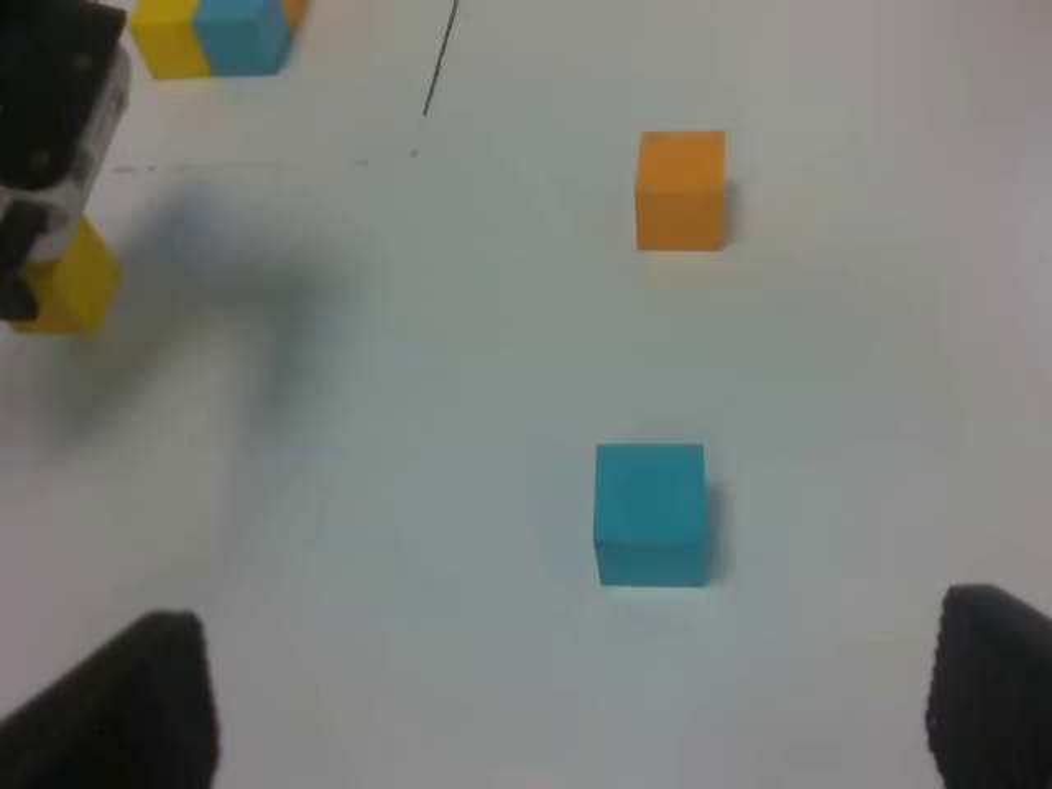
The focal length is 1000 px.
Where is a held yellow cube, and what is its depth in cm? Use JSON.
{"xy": [66, 285], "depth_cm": 40.1}
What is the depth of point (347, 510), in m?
0.413
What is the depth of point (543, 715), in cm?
35.4
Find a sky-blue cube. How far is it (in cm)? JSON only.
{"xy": [653, 515], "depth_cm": 35.7}
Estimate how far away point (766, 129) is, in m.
0.540
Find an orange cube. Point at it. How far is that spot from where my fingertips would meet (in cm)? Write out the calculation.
Where the fingertips would meet: at (550, 645), depth ≈ 12.0 cm
Orange cube: at (682, 193), depth ≈ 45.8 cm
Forward = object depth - fingertip depth = 45.8 - 12.0 = 33.8 cm
Right of the fingertips ≈ 6.7 cm
Down from the fingertips ≈ -12.2 cm
Total distance = √(forward² + right² + down²) = √(33.8² + 6.7² + (-12.2)²) = 36.6 cm
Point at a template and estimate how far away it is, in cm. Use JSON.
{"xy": [216, 33], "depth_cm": 58.0}
